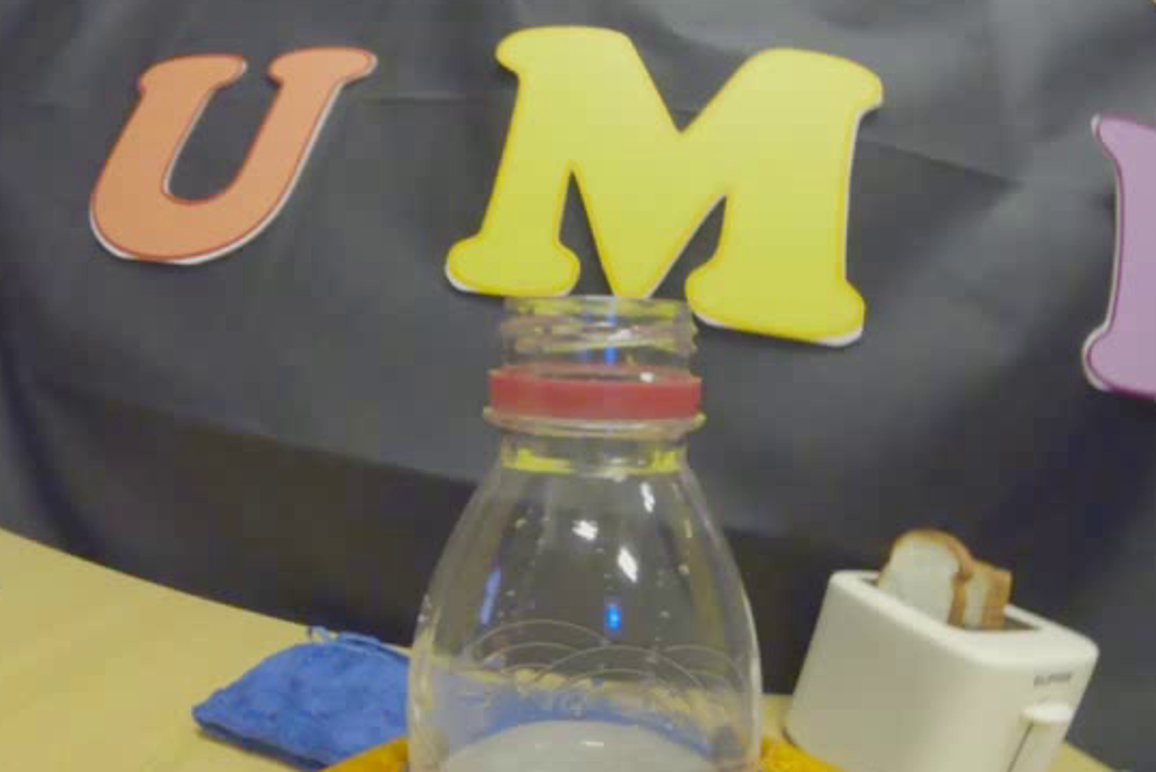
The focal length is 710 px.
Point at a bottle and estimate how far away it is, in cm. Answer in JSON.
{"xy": [581, 682], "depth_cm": 9.7}
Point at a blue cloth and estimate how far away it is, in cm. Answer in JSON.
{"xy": [314, 704], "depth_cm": 37.1}
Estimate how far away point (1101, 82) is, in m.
0.476
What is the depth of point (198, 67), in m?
0.561
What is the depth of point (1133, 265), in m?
0.497
